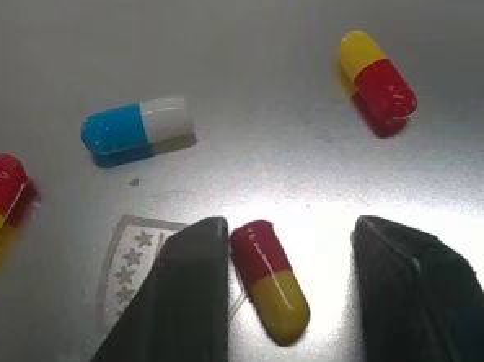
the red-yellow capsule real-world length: 2.0 centimeters.
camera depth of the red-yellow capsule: 9.8 centimeters.
